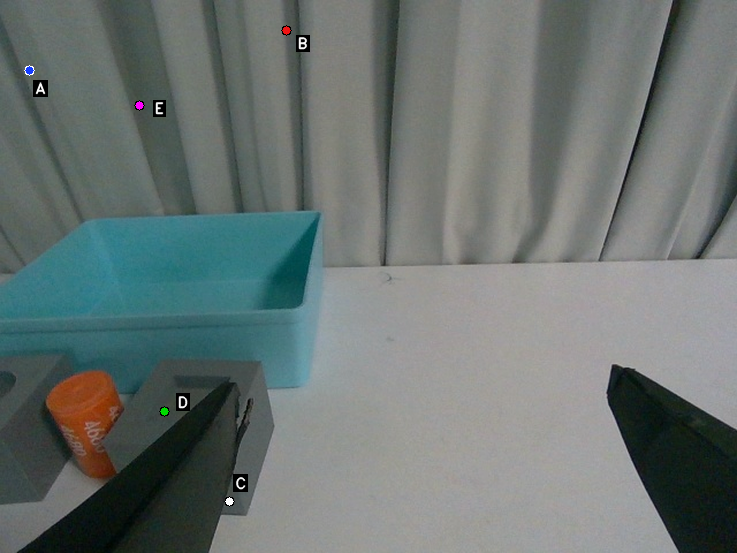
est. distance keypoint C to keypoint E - 0.49 m
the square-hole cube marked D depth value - 0.34 m
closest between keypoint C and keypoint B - keypoint C
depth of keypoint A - 0.53 m
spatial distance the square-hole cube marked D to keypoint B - 0.42 m
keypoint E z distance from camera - 0.58 m
